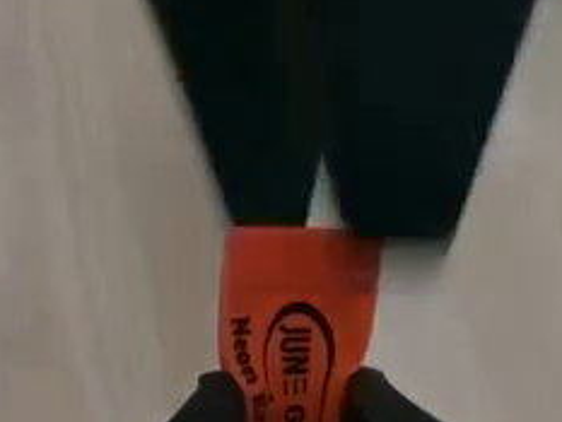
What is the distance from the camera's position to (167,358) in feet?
0.730

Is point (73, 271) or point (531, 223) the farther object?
point (531, 223)

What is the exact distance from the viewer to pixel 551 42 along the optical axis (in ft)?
0.990

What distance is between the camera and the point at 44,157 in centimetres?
24.5

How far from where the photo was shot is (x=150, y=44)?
0.272 meters

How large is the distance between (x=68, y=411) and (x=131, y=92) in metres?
0.108

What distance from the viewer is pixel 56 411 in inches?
8.27

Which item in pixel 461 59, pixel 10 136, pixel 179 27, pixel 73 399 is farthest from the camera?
pixel 10 136

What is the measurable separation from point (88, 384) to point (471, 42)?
16.6 centimetres

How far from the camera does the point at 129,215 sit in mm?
241

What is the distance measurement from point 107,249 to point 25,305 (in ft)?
0.097

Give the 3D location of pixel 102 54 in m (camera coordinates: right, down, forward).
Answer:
(-0.062, -0.053, 0.267)

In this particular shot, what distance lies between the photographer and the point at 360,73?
0.081 metres

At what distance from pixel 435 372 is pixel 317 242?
14.9 cm

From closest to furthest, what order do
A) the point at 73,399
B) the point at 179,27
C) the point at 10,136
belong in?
1. the point at 179,27
2. the point at 73,399
3. the point at 10,136

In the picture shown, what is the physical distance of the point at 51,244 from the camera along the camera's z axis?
0.761 feet

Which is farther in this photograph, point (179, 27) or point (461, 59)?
point (179, 27)

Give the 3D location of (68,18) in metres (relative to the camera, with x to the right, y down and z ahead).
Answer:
(-0.074, -0.067, 0.271)

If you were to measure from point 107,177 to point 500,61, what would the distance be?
0.180 metres

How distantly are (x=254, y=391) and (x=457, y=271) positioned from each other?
0.163 meters

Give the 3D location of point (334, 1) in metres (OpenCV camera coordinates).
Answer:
(0.005, -0.020, 0.078)

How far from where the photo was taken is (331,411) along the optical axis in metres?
0.102

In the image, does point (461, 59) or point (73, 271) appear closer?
point (461, 59)
